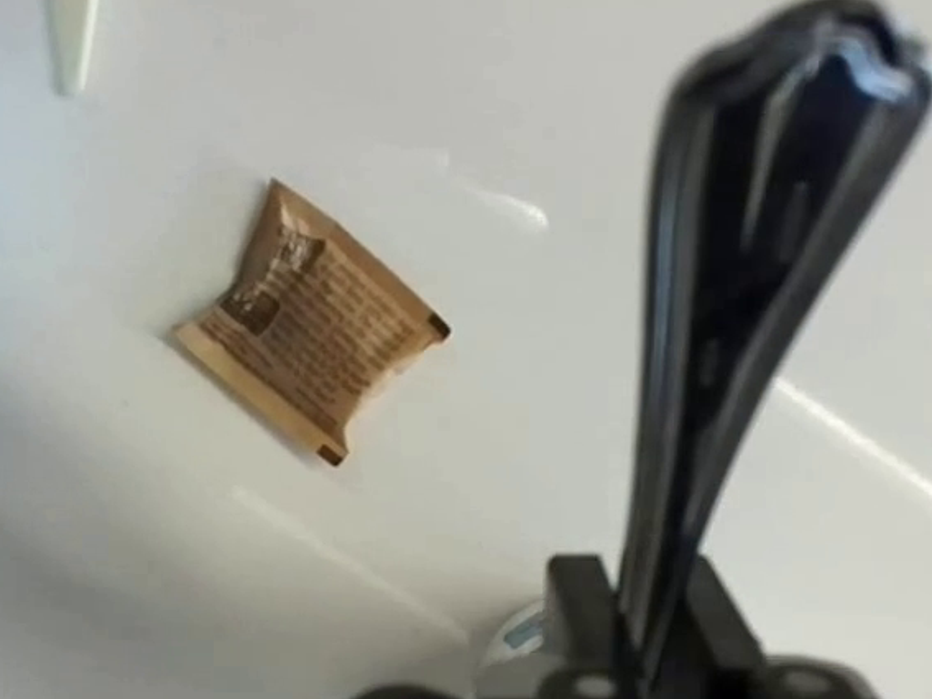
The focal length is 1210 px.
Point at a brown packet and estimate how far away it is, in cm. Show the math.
Location: (321, 321)
Endpoints: (240, 399), (367, 250)
Apparent span = √((367 - 240)² + (399 - 250)²) = 196 px
Actual span ≈ 5.0 cm
Distance from the camera = focal length × actual span / apparent span = 1210 × 5.0 / 196 = 30.9 cm
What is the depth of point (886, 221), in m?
0.29
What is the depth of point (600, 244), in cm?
29.9
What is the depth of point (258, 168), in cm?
30.2
